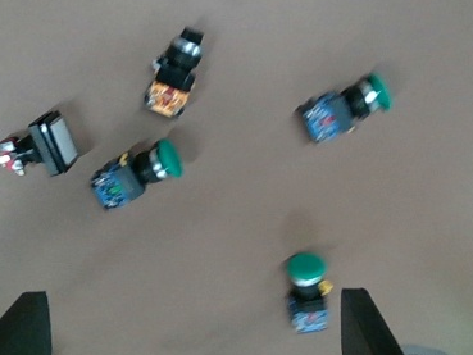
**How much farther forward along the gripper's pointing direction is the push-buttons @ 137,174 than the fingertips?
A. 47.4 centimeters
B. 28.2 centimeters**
B.

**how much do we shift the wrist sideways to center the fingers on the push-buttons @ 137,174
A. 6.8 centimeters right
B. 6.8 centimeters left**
B.

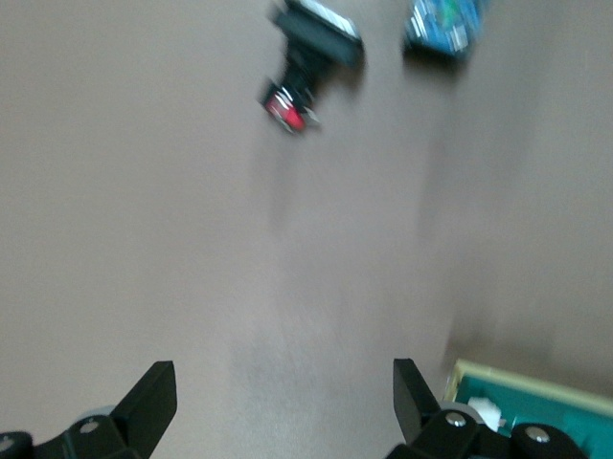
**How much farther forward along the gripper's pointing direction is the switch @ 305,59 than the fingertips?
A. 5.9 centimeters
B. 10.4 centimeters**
A.

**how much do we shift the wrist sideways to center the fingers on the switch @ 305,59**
0.9 centimeters right

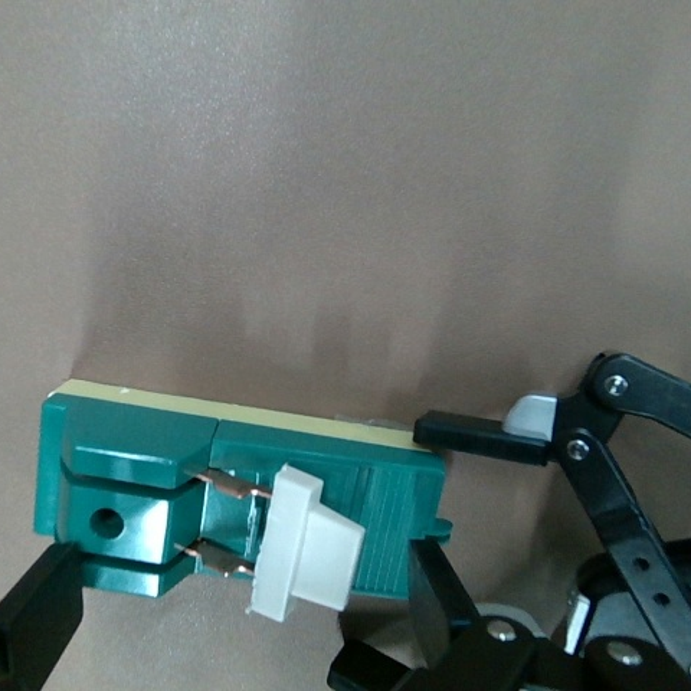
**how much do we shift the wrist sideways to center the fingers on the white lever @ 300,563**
1.5 centimeters right

